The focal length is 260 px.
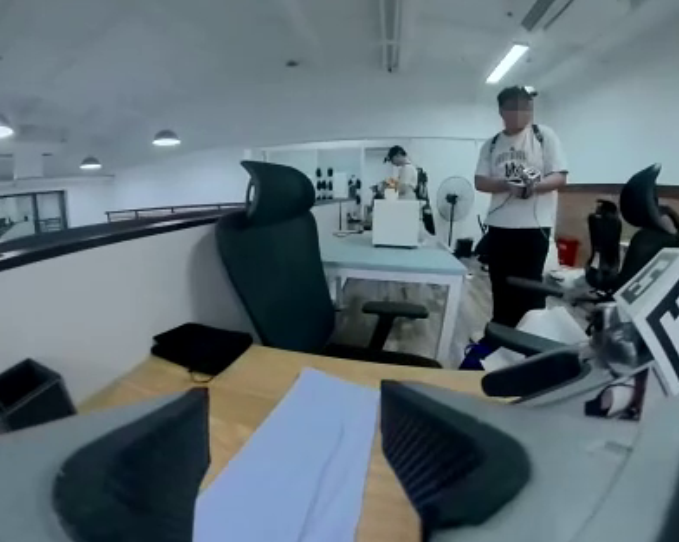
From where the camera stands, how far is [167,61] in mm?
2709

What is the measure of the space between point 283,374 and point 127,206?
22.493 ft

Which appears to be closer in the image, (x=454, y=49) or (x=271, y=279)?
(x=271, y=279)

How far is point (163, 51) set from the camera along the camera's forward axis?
2.46 meters

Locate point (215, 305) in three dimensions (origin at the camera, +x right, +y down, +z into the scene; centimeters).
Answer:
(-32.0, 9.3, 62.6)

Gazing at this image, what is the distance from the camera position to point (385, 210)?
149.1 centimetres

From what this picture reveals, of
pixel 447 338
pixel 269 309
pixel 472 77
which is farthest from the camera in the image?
pixel 472 77

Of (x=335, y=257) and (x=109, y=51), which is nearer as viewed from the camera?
(x=335, y=257)

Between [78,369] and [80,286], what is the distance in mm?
128

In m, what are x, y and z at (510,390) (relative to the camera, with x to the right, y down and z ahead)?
(0.136, 0.093, 0.184)

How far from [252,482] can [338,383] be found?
204mm

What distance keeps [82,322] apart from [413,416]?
44.2 cm

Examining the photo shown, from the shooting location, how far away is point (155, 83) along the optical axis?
312.8 cm

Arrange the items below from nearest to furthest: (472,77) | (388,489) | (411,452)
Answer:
(411,452)
(388,489)
(472,77)

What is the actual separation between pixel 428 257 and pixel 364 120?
3796mm

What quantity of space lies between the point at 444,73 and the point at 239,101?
3.67m

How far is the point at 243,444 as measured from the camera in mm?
276

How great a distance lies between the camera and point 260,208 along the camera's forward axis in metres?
0.64

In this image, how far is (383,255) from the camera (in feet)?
4.28

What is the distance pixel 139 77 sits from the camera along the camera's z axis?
9.231 feet

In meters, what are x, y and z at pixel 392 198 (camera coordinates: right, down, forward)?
(0.318, -0.427, 1.520)

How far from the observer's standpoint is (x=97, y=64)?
2.13m
